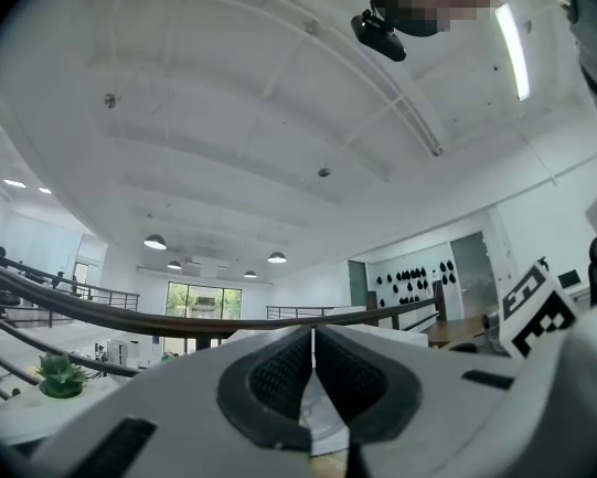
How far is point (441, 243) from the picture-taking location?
3.608 meters

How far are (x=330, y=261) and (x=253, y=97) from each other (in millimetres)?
3964

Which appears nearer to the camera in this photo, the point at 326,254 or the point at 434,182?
the point at 434,182

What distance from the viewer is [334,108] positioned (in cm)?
206.8

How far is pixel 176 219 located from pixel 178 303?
11.503 feet

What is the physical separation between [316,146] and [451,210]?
264.7 centimetres

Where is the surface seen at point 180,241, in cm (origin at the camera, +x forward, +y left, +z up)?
(536.5, 425.4, -7.2)

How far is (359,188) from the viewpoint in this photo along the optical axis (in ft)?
12.381

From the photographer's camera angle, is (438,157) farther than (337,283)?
No

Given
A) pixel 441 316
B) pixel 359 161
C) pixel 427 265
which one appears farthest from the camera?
pixel 427 265

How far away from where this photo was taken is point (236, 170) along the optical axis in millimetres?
3253

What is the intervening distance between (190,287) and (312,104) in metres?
7.170

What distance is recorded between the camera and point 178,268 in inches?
223.25

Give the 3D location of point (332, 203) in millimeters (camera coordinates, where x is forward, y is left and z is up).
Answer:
(4248, -892, 932)

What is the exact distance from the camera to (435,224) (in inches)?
94.36

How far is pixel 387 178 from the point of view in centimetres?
325.5

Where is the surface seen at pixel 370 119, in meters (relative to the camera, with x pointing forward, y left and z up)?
(2.070, -1.058, 1.814)

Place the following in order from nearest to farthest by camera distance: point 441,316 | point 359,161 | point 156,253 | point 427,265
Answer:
1. point 441,316
2. point 359,161
3. point 427,265
4. point 156,253

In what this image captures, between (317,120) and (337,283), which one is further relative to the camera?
(337,283)

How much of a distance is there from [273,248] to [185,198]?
360.4 cm

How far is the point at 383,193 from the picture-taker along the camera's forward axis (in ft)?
11.016

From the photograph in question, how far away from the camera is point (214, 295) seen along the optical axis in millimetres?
6330

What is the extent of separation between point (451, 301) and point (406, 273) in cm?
151.7
